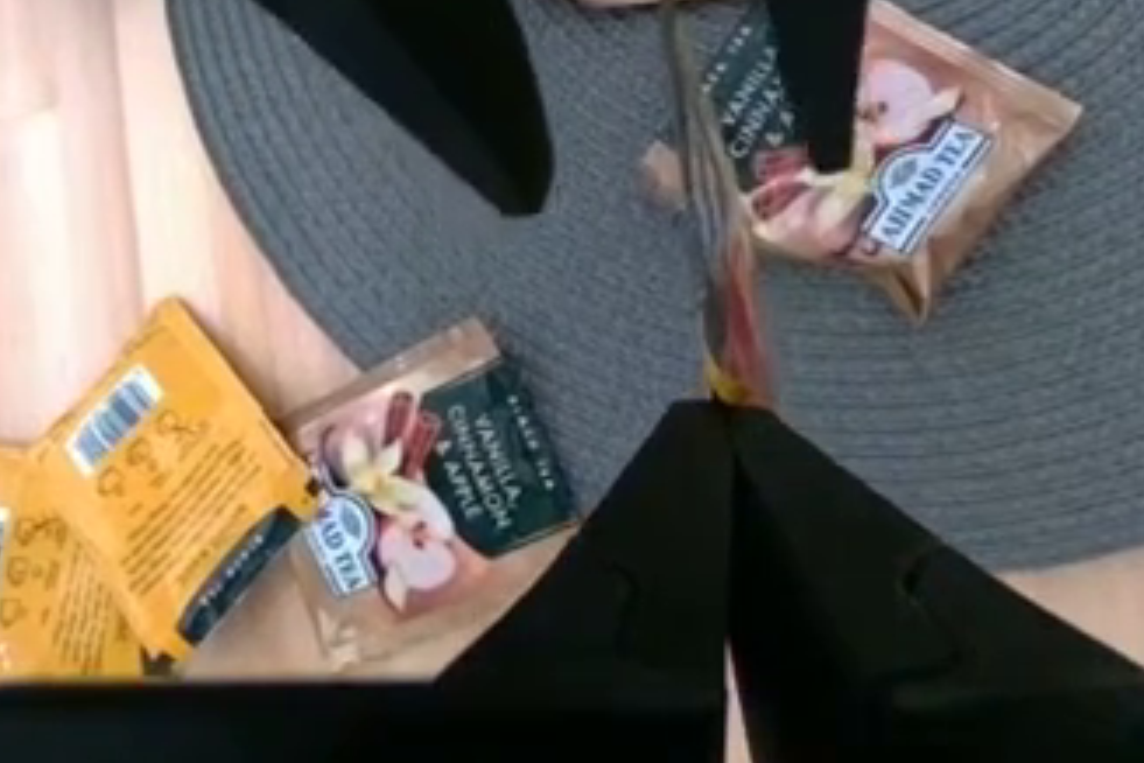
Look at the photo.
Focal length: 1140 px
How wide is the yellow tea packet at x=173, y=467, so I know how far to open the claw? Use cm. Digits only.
5.9
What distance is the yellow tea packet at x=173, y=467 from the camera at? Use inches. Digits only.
11.3
